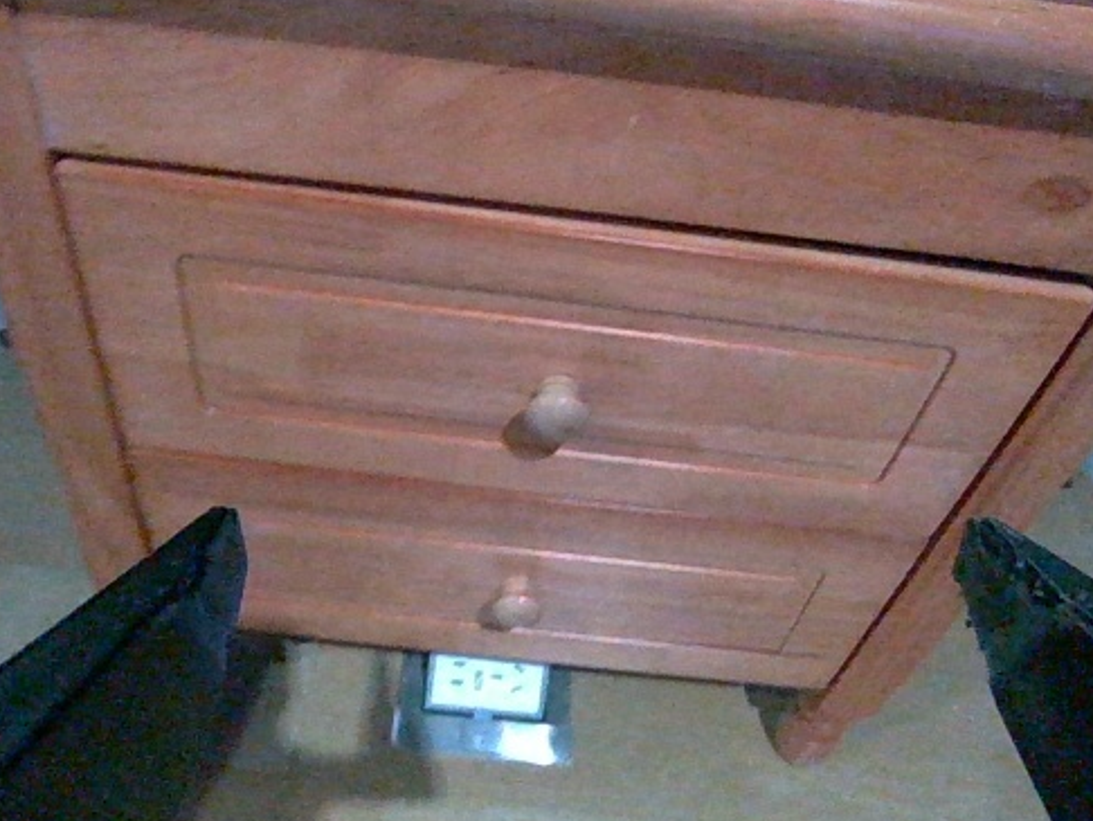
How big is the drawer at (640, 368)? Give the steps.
Physical span ≈ 36.4 cm
Endpoints: (91, 301), (1015, 414)
Span in pixels = √((1015 − 91)² + (414 − 301)²) = 931 px
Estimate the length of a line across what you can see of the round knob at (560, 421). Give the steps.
Physical span ≈ 2.2 cm
Endpoints: (531, 401), (577, 433)
Span in pixels = √((577 − 531)² + (433 − 401)²) = 56 px
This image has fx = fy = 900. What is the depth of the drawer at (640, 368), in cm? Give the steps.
Distance = focal length × physical span ÷ span in pixels = 900 × 36.4 ÷ 931 = 35.2 cm
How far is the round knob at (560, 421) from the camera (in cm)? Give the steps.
Distance = focal length × physical span ÷ span in pixels = 900 × 2.2 ÷ 56 = 35.4 cm
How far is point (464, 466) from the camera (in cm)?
38.9
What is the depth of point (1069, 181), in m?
0.29
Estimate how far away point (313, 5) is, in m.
0.26
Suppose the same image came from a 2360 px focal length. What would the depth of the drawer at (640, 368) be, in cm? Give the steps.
Distance = focal length × physical span ÷ span in pixels = 2360 × 36.4 ÷ 931 = 92.3 cm
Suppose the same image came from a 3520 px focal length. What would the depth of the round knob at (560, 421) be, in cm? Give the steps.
Distance = focal length × physical span ÷ span in pixels = 3520 × 2.2 ÷ 56 = 138.3 cm
